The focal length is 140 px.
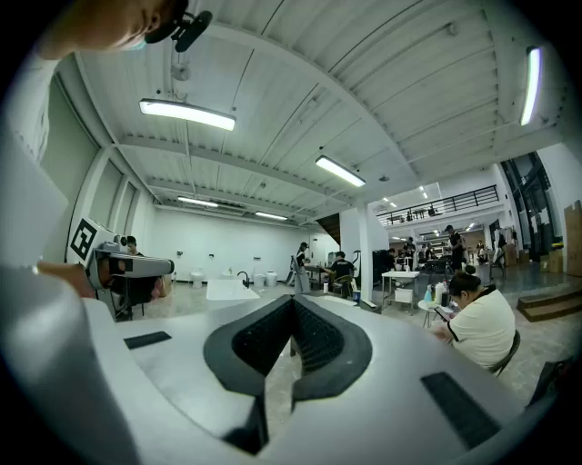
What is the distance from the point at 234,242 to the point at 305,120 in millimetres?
4785

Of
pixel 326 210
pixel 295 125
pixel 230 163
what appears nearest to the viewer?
pixel 295 125

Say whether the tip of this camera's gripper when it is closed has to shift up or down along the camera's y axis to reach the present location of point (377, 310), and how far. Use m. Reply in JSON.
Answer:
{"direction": "down", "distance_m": 0.641}

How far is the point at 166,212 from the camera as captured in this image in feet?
13.111

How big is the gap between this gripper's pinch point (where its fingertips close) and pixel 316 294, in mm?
1557

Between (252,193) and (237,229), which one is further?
(237,229)

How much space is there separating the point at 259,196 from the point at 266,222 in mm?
1780

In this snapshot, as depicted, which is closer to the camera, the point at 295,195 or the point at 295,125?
the point at 295,125

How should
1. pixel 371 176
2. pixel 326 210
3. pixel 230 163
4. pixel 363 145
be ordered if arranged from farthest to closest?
1. pixel 326 210
2. pixel 371 176
3. pixel 230 163
4. pixel 363 145

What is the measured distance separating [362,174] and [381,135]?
1.281m

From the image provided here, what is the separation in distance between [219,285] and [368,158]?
359.3 cm

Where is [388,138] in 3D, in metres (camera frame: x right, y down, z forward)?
(1.285, -1.201, 1.425)

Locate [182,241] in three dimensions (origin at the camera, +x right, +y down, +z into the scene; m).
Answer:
(-3.965, 0.469, 4.171)

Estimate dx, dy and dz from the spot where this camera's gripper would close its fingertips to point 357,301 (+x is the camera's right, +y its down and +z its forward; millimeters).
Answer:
(628, 643, 1043)

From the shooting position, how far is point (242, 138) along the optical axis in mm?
1818

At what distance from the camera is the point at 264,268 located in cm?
555.3

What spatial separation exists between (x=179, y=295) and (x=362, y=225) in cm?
527.2

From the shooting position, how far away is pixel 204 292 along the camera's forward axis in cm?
345.8

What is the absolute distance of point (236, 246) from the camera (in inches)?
202.88

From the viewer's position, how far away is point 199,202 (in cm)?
345.5

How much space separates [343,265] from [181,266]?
529.4 centimetres

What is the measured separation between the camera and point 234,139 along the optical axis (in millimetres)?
1824

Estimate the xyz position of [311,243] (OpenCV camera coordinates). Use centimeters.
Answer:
(92.4, 77.0, 665.7)

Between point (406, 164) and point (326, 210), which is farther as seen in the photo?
point (326, 210)

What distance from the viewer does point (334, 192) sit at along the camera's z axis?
11.466 ft

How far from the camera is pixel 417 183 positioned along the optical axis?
226.1 centimetres

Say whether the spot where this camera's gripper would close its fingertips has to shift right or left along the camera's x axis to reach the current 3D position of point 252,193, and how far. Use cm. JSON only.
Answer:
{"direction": "left", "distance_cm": 114.7}
